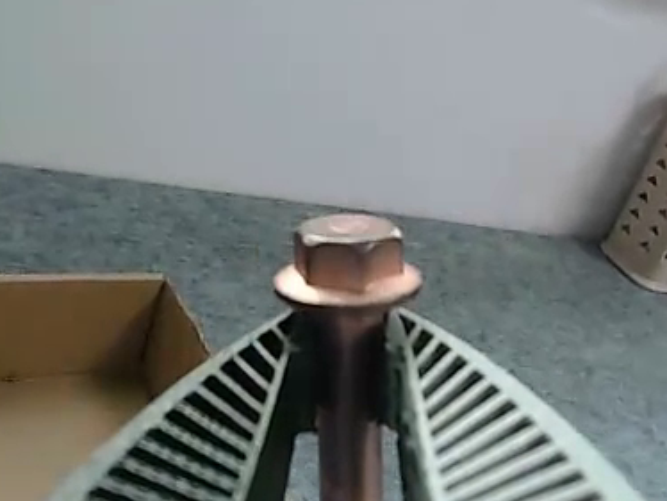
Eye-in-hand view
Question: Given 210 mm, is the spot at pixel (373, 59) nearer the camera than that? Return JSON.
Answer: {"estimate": false}

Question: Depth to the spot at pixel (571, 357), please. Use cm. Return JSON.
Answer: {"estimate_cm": 52.2}

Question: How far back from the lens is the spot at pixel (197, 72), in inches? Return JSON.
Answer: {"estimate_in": 19.0}

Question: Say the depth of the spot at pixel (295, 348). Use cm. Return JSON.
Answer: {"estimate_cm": 11.9}

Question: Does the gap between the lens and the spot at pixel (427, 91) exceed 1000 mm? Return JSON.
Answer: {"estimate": false}

